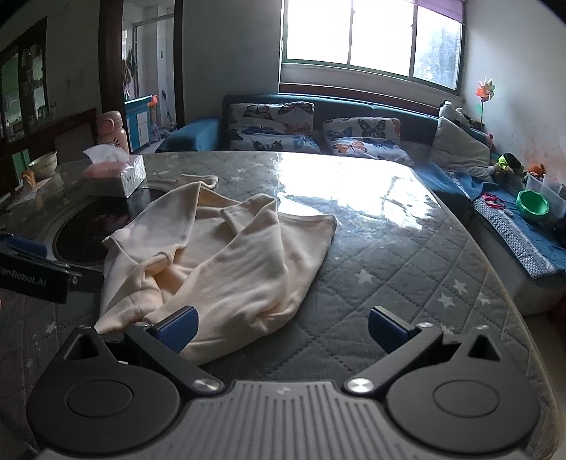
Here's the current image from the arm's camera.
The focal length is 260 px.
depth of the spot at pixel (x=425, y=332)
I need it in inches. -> 3.1 inches
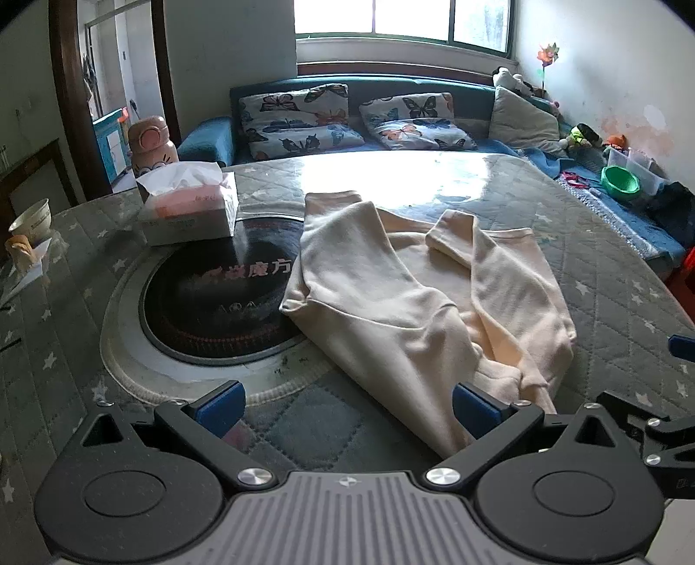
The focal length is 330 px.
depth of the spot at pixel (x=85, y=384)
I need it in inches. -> 8.5 inches
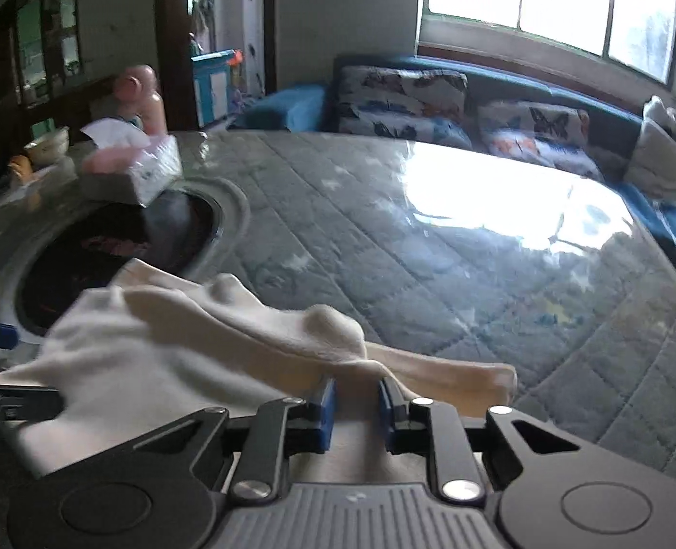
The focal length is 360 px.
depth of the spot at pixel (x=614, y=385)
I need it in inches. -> 6.7 inches
